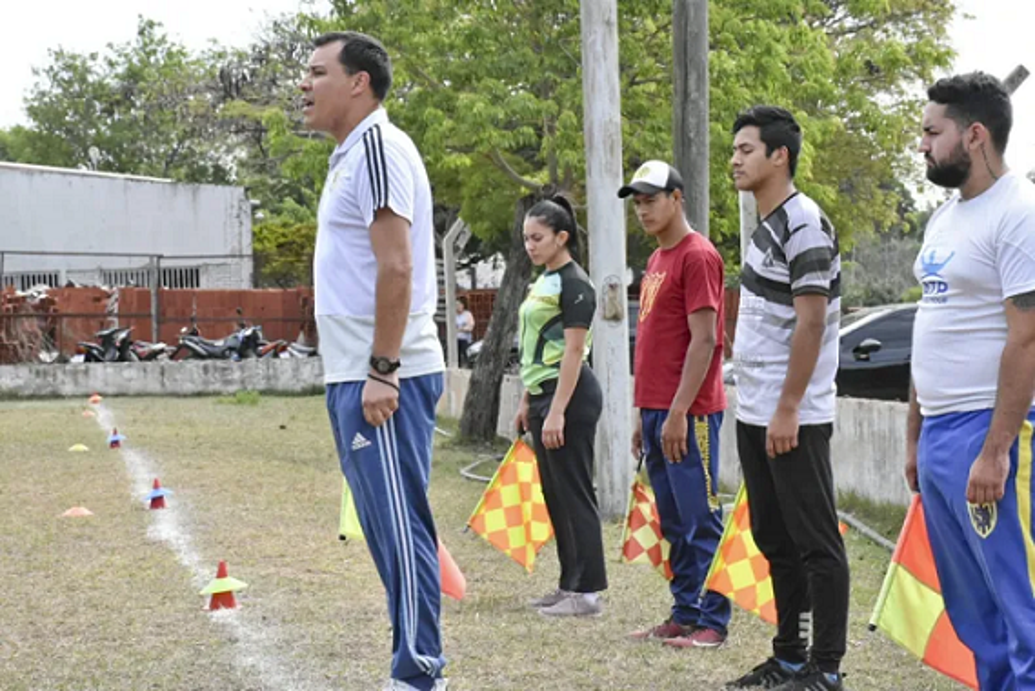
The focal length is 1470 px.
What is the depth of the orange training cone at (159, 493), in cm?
1018.8
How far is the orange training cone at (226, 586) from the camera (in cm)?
669.9
